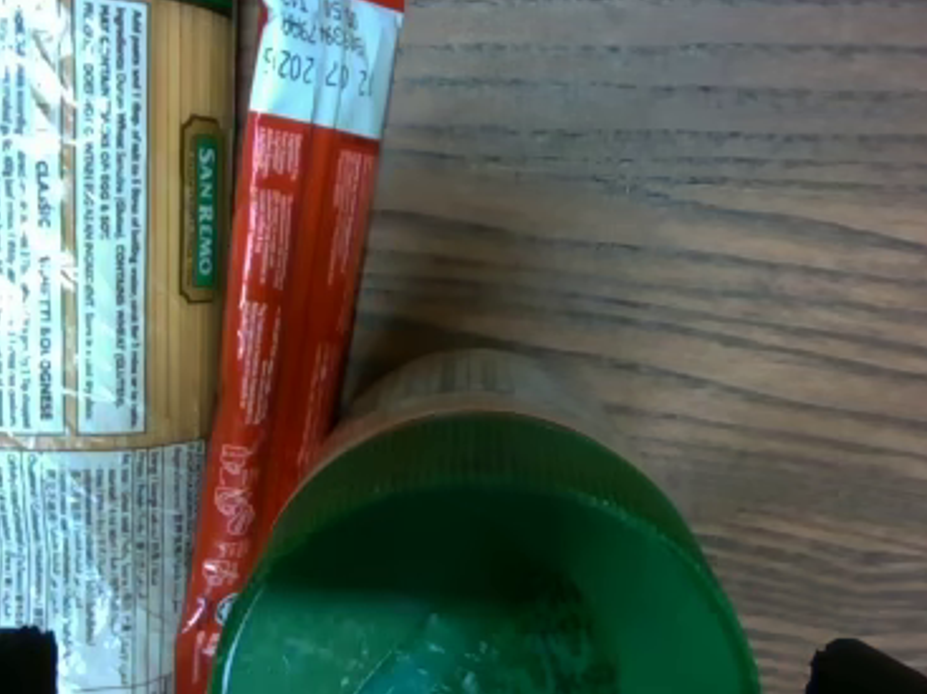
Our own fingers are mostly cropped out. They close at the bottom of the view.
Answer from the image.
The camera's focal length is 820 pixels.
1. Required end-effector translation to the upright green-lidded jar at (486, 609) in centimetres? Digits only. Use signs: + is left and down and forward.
[-0.7, -0.9, 0.2]
